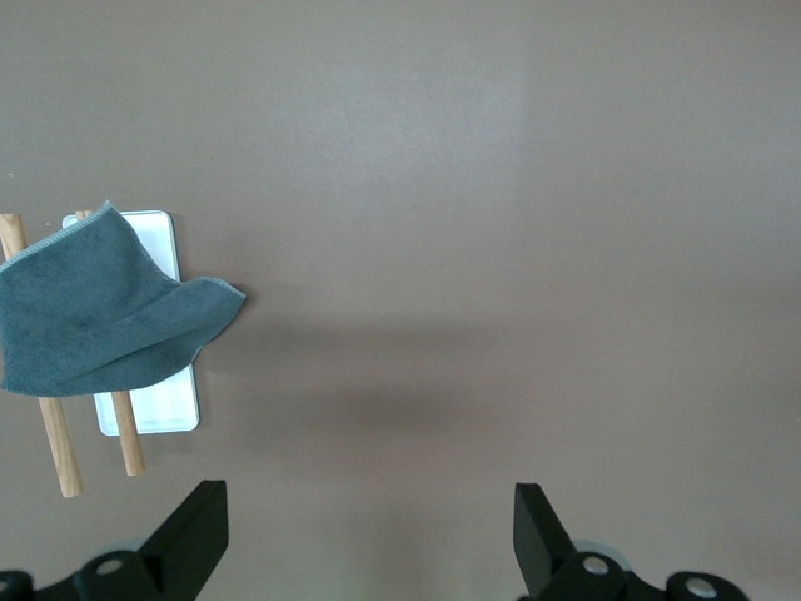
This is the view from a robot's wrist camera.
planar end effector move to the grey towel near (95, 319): left 25.6 cm; up 2.8 cm
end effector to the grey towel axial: 25.3 cm
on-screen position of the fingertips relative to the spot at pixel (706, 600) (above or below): above
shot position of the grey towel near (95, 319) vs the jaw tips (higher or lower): higher
